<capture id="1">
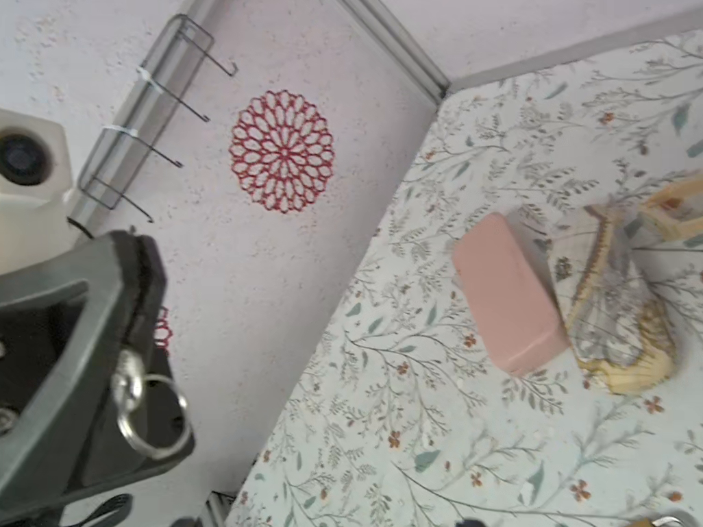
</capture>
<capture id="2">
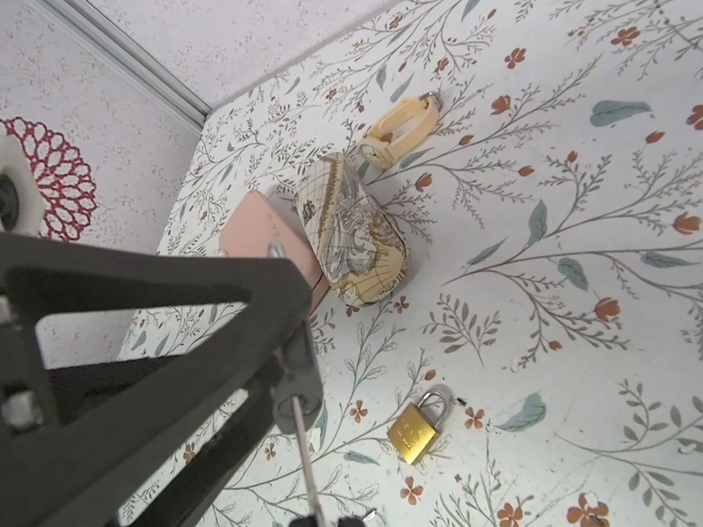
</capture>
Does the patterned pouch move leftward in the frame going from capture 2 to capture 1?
no
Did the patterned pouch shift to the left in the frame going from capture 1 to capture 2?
yes
